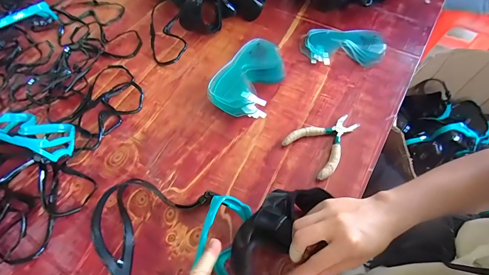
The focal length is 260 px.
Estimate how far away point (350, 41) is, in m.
0.53
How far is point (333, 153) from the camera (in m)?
0.44
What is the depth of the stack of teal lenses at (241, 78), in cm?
48.8
